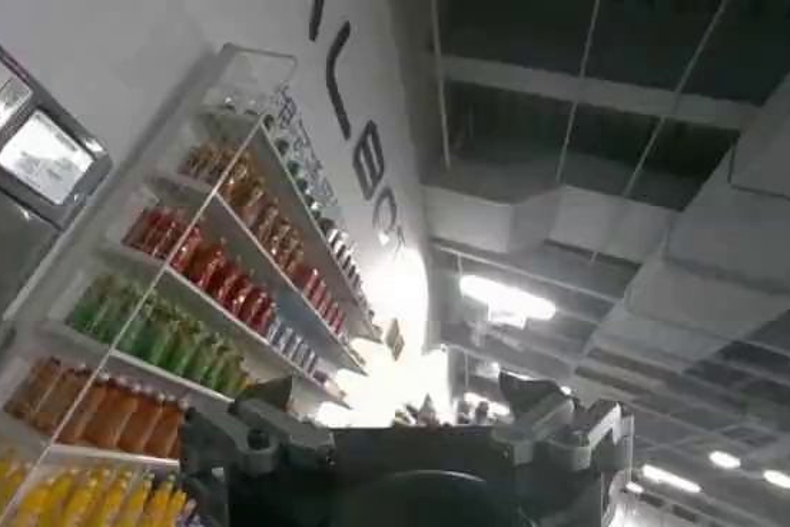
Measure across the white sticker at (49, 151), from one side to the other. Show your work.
Real size ≈ 8.2 cm
Edges: (26, 183), (64, 133)
Apparent size = sqrt((64 - 26)^2 + (183 - 133)^2) = 63 px
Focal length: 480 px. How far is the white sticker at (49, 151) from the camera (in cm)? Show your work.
Depth = focal length * real size / apparent size = 480 * 8.2 / 63 = 62.5 cm
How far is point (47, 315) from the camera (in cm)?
151.8
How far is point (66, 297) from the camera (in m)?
1.566
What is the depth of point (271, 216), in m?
2.090
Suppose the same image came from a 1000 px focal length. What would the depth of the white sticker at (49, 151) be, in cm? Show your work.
Depth = focal length * real size / apparent size = 1000 * 8.2 / 63 = 130.2 cm
